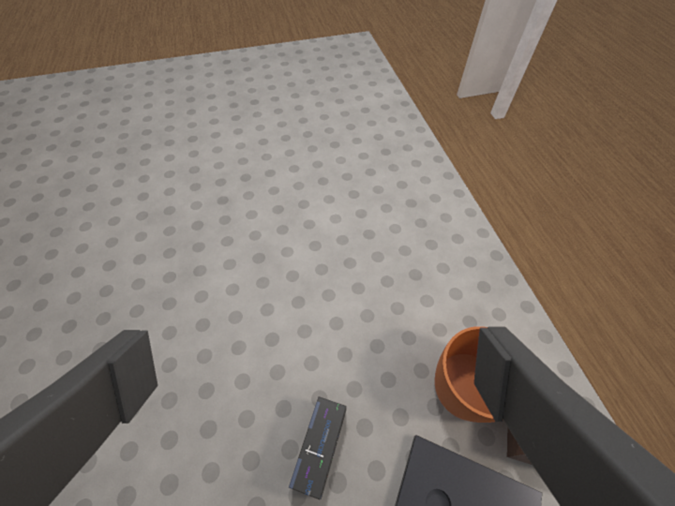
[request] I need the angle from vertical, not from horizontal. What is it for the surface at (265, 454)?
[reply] around 90 degrees
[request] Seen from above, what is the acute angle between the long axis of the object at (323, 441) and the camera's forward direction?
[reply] around 18 degrees
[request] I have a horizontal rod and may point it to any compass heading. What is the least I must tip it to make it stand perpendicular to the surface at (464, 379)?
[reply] around 90 degrees
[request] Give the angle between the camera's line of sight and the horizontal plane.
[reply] around 57 degrees
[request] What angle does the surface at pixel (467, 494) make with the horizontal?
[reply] around 0 degrees
